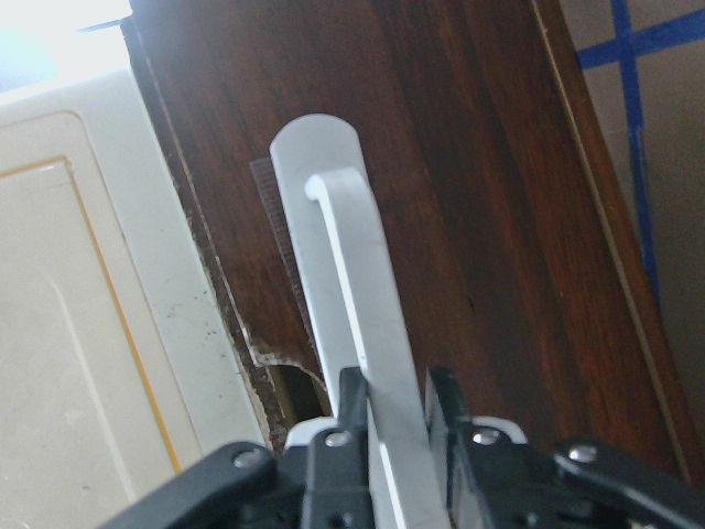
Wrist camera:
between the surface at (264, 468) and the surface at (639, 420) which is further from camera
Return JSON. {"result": "surface at (639, 420)"}
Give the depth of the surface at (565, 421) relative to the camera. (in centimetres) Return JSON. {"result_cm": 25.3}
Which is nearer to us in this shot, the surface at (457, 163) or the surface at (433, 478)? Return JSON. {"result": "surface at (433, 478)"}
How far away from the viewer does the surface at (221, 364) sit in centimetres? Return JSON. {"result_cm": 23.1}
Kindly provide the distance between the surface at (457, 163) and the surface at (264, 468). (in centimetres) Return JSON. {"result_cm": 18.2}
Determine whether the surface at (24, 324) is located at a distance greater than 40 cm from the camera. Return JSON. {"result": false}
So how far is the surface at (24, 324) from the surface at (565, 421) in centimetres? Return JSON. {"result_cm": 25.2}
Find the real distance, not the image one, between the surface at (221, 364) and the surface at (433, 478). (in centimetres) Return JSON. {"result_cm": 11.4}
